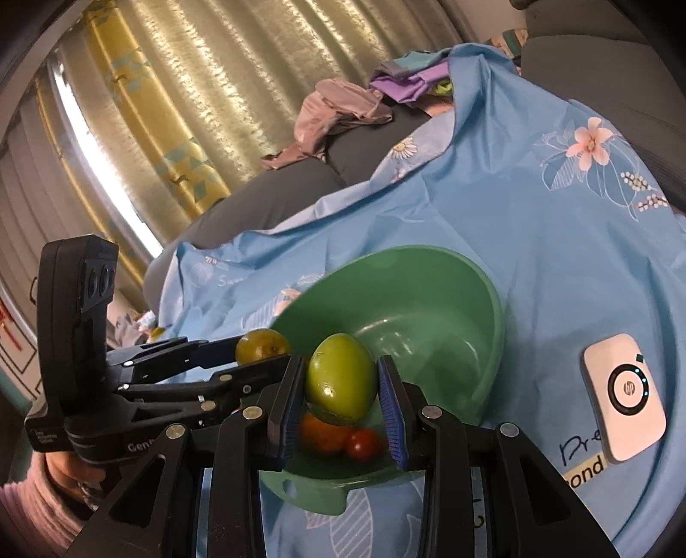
pixel column 275, row 288 or pixel column 275, row 406 farther away: pixel column 275, row 288
pixel column 255, row 411 or pixel column 165, row 152 farther away: pixel column 165, row 152
pixel column 245, row 452 or pixel column 196, row 141 farther away: pixel column 196, row 141
spatial distance pixel column 245, row 452 to pixel column 230, row 493 (inches): 0.6
pixel column 230, row 493 distance to camera (inches): 1.7
dist pixel column 196, row 141 to pixel column 275, row 406 (inches): 48.7
